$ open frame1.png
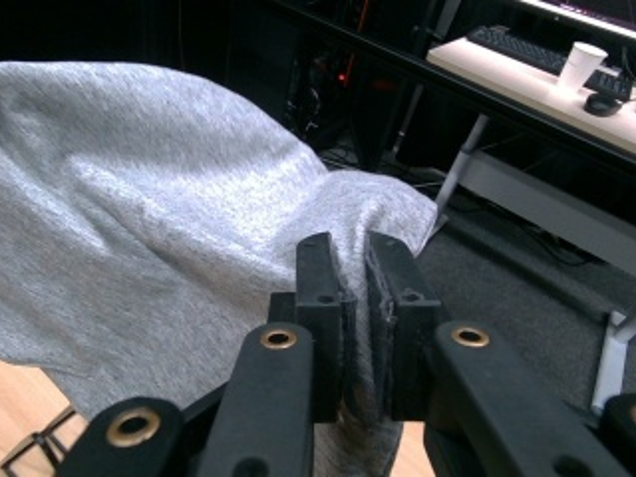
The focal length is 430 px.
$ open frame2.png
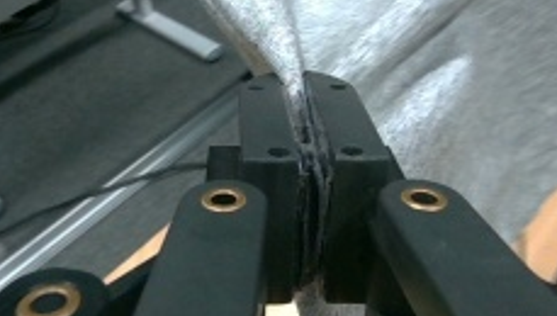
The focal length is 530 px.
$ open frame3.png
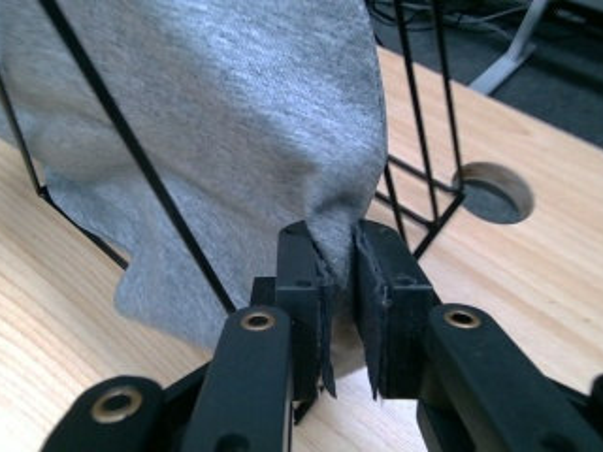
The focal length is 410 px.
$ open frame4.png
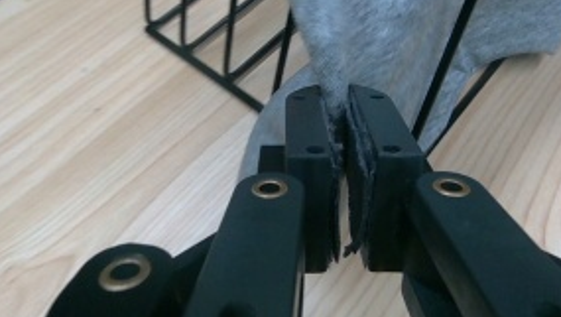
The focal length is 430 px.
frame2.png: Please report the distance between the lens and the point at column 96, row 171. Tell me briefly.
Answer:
Maybe 134cm.
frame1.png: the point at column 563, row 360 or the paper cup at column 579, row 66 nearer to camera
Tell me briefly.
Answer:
The paper cup at column 579, row 66 is nearer.
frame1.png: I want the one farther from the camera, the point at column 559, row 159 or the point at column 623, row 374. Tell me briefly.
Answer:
The point at column 559, row 159, by depth.
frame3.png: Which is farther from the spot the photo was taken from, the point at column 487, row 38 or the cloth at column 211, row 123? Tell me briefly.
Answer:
The point at column 487, row 38 is the farther one.
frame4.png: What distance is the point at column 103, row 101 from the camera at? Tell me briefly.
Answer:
About 22cm from the camera.
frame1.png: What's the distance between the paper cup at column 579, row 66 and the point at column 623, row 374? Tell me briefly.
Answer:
My estimate is 95cm.
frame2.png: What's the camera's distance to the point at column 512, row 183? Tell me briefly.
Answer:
Depth: 18cm.
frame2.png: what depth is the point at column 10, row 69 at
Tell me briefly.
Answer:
I'd say 167cm.
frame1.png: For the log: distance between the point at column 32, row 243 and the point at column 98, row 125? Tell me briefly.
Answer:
approx 5cm
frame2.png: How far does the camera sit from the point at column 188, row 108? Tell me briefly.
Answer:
Maybe 147cm.
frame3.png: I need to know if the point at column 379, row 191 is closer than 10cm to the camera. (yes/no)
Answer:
no
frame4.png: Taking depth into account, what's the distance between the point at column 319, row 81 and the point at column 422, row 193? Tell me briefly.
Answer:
~5cm
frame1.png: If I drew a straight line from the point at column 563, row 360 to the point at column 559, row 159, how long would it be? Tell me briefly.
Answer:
74cm
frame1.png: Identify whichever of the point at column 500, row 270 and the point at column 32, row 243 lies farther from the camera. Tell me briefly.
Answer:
The point at column 500, row 270 is more distant.
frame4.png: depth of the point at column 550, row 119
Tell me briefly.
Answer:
It's about 17cm away.
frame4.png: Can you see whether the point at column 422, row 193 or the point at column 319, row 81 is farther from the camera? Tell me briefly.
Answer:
Probably the point at column 319, row 81.
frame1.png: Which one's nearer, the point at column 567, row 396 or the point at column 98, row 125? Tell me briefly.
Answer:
That's the point at column 98, row 125.
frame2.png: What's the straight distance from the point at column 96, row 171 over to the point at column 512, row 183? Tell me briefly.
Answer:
I'd say 129cm.
